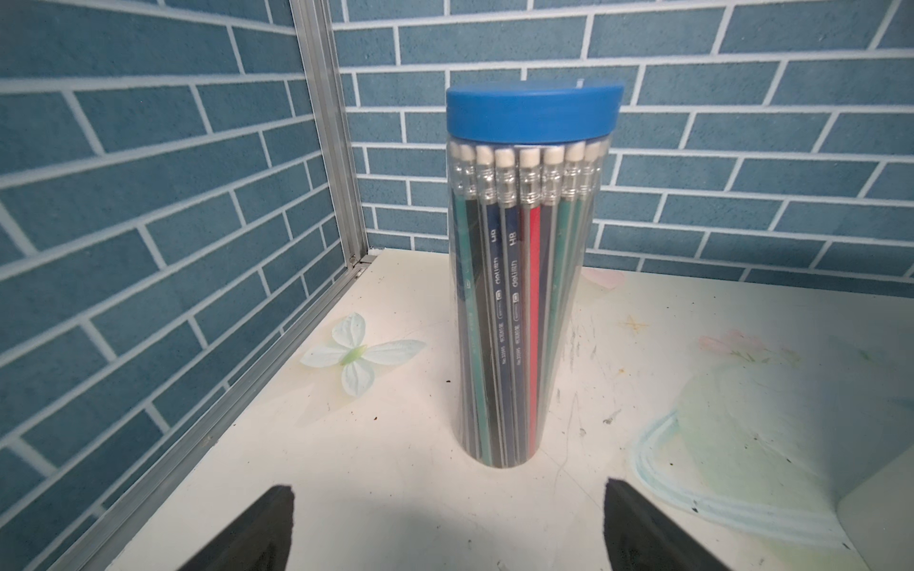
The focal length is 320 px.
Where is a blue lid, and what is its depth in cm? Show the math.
Location: (509, 112)
Edges: (447, 112), (618, 112)
Size in the image = 618 - 447 = 171 px
True size ≈ 6.0 cm
Depth = focal length · true size / size in the image = 320 · 6.0 / 171 = 11.2 cm
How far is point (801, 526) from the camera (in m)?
0.188
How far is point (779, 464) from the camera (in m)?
0.217
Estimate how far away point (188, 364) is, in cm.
30.3
